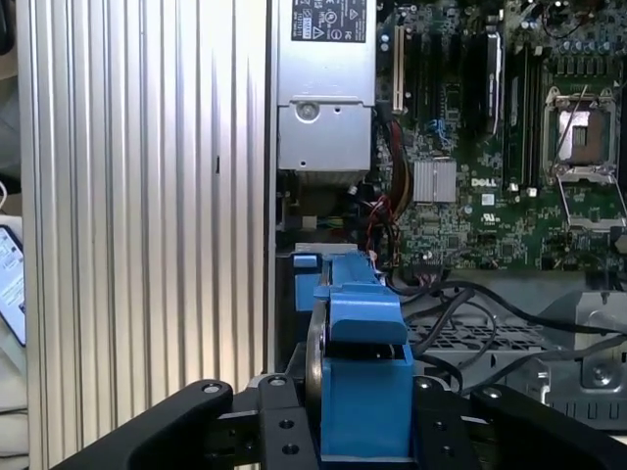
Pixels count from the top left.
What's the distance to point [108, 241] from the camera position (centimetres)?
around 42.9 cm
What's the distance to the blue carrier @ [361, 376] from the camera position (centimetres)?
around 10.0 cm
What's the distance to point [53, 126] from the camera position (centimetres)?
around 42.5 cm
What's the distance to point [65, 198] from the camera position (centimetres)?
around 42.5 cm
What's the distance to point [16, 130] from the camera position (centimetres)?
around 51.9 cm
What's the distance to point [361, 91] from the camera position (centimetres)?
around 26.0 cm
